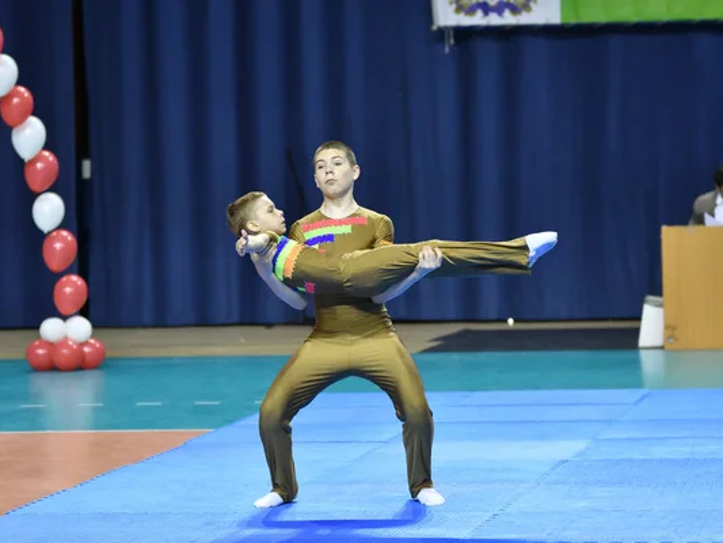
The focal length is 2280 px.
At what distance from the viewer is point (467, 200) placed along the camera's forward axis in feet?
67.2

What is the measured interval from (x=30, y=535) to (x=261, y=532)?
28.6 inches

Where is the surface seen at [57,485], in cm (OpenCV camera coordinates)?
(-116, 82, 871)

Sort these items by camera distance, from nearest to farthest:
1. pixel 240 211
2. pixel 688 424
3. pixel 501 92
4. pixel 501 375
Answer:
pixel 240 211, pixel 688 424, pixel 501 375, pixel 501 92

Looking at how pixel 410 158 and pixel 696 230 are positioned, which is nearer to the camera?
pixel 696 230

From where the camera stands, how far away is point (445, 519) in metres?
7.04

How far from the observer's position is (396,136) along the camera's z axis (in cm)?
2055

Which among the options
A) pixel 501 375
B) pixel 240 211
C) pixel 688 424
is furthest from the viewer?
pixel 501 375

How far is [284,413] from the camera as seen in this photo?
7459 mm

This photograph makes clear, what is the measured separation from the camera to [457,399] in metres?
12.4

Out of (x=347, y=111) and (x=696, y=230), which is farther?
(x=347, y=111)

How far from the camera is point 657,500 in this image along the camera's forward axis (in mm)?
7395

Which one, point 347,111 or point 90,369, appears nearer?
point 90,369

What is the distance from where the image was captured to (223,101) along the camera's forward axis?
20.9 m

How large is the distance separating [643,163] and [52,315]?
5.73 metres

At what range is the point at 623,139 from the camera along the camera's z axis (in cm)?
2000

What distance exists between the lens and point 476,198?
803 inches

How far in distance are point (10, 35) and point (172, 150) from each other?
1861mm

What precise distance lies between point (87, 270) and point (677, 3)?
6.18 m

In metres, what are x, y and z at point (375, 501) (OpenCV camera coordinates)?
(0.05, 0.77, 7.62)

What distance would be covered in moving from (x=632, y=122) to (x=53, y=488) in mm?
12071

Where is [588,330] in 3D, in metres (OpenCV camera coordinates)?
(1.90, 0.50, 19.15)

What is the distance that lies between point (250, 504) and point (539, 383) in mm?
6111
